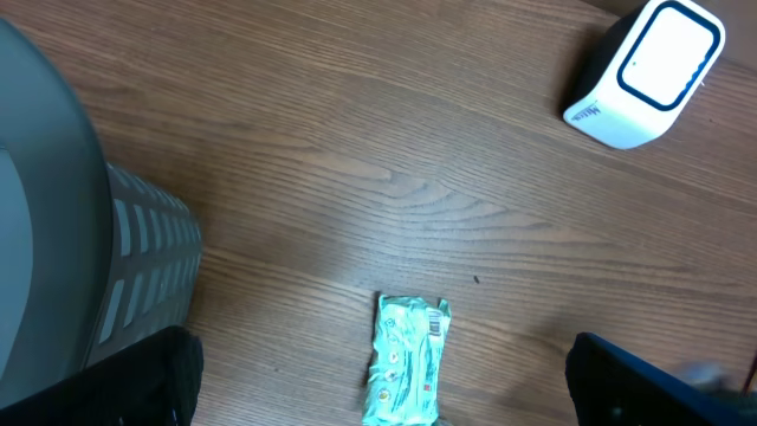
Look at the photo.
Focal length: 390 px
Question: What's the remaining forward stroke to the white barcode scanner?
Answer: 0.32 meters along the approach axis.

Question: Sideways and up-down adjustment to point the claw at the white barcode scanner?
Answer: Correction is 0.26 meters right and 0.05 meters up.

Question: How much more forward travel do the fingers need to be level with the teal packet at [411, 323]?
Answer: 0.22 meters ahead.

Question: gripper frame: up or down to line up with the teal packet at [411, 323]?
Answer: Go down.

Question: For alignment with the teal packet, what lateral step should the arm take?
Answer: About 0.03 meters right, I think.

